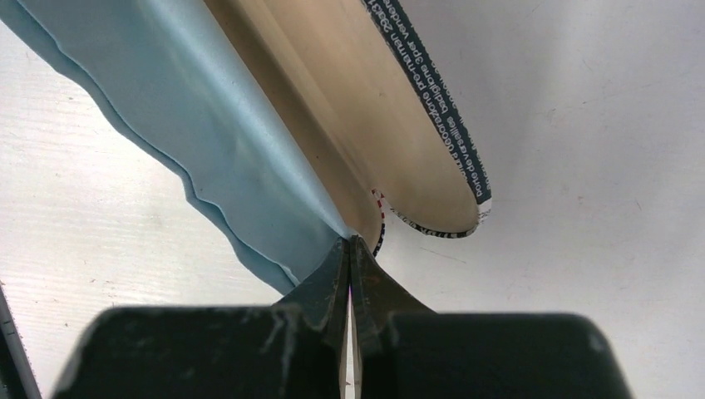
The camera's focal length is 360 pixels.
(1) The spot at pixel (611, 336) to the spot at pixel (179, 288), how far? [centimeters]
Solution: 23.8 cm
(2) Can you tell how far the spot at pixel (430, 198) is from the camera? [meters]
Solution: 0.141 m
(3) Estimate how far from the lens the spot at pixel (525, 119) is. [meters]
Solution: 0.147 m
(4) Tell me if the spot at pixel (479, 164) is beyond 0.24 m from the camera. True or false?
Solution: false
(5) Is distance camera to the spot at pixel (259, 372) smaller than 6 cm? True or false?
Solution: true
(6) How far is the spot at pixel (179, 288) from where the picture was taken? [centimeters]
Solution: 21.1 cm
